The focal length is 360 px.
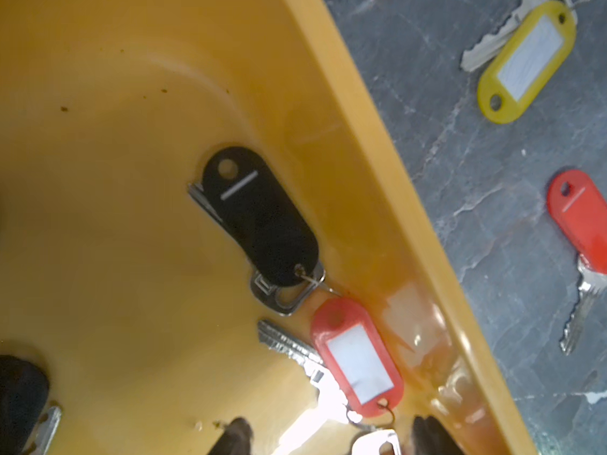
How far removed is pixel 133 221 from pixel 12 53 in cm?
5.2

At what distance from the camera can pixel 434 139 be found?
133mm

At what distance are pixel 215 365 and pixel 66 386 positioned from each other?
45mm

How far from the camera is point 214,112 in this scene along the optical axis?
12.0cm

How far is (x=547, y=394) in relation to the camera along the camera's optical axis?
152 mm

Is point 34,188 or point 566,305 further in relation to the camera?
point 566,305

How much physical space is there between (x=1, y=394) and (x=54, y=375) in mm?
13

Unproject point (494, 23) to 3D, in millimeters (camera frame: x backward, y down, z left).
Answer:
(-132, -73, -73)

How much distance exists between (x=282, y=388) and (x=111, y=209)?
0.265 ft

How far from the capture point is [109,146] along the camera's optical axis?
117 mm

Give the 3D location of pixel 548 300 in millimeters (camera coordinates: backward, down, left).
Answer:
(-148, 30, -107)

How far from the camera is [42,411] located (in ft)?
0.39

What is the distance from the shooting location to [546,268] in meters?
0.15

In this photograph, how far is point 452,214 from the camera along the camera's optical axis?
0.449 feet

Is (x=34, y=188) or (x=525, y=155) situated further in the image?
(x=525, y=155)

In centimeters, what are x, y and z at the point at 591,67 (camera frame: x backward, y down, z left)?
(-14.0, -6.2, -12.0)

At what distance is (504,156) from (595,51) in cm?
5.8

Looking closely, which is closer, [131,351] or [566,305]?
[131,351]

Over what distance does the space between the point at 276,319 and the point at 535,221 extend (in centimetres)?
11.2

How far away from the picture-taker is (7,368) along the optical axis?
11.3cm

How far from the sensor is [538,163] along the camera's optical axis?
0.14 m
